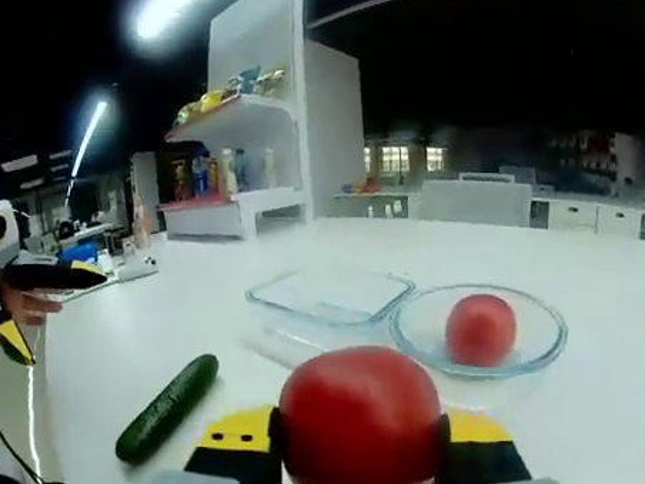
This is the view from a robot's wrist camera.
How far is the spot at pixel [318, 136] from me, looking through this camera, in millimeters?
3147

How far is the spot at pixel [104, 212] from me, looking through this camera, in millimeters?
5254

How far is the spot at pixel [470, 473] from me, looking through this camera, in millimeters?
52

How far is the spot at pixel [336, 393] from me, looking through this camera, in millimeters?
85

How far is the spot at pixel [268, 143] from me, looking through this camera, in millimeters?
1330

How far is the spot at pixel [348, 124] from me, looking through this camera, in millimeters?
3560

